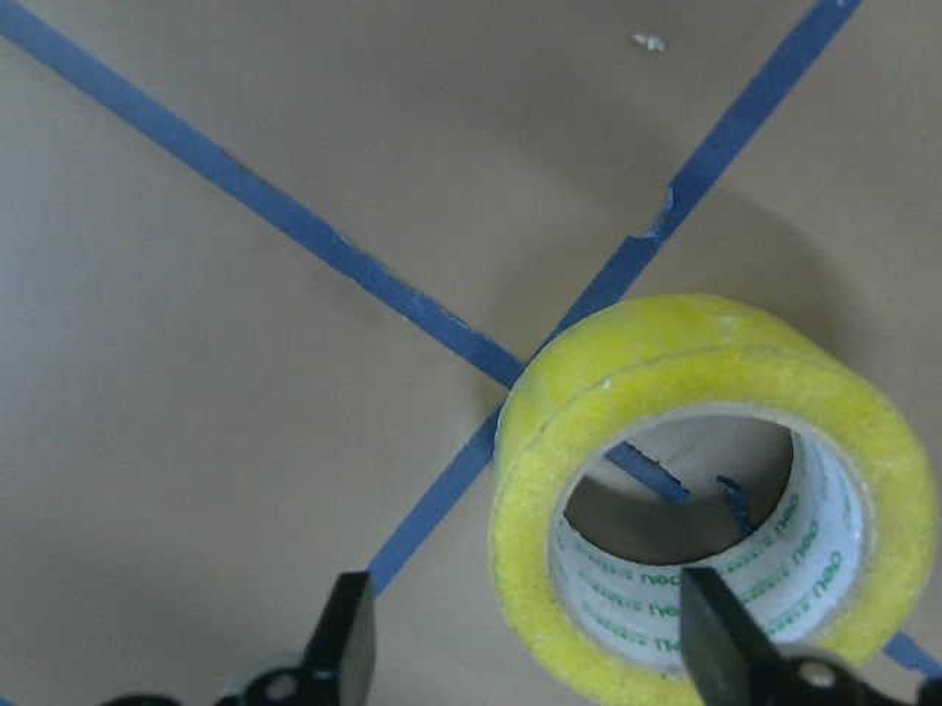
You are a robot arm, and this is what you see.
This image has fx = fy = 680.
Check whether the tape at [829, 574] sits less than 54 mm away from the jaw tips. No
